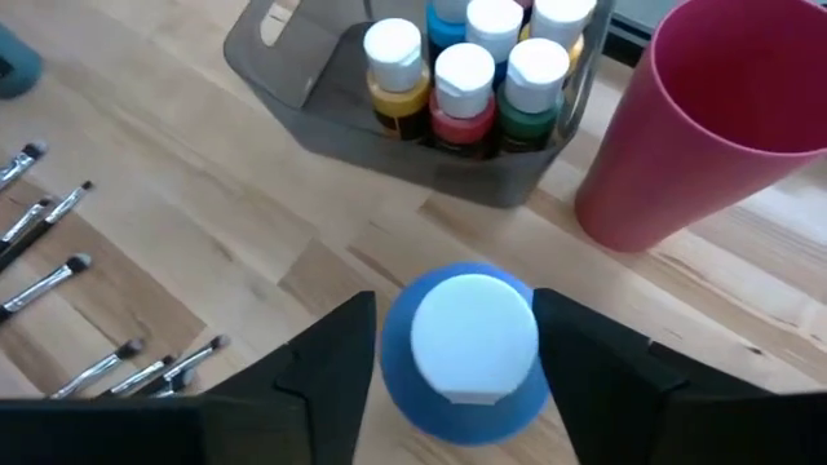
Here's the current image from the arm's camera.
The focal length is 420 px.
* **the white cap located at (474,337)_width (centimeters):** 2.7
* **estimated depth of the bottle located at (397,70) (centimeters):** 19.6
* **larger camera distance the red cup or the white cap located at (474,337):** red cup
